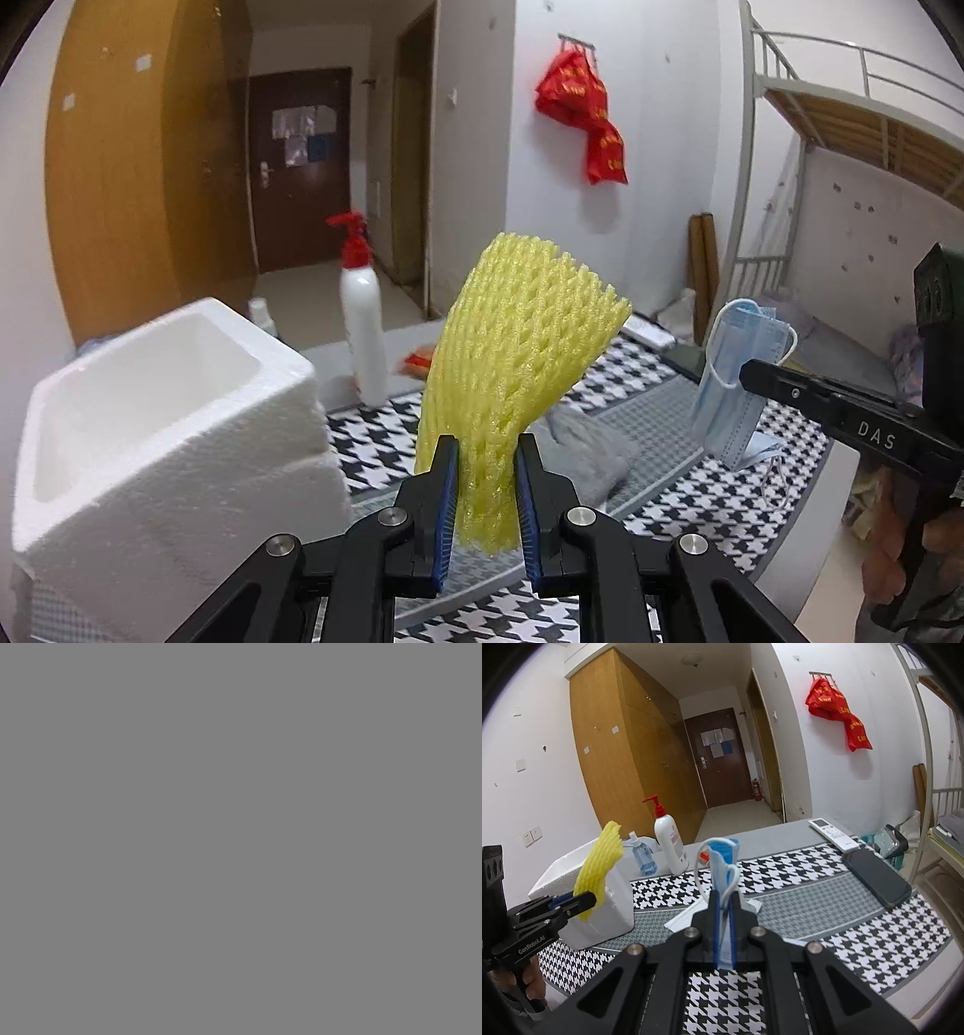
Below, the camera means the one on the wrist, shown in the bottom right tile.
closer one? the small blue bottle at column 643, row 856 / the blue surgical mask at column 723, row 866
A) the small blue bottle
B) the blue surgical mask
B
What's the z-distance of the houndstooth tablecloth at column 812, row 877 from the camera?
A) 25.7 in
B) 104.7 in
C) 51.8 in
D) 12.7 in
D
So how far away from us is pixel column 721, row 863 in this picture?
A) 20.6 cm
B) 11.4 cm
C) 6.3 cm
B
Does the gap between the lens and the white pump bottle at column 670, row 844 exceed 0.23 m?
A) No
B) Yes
B
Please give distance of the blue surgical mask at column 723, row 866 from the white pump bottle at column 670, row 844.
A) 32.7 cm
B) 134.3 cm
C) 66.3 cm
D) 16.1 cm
A
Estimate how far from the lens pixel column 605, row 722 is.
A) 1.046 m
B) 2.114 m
A
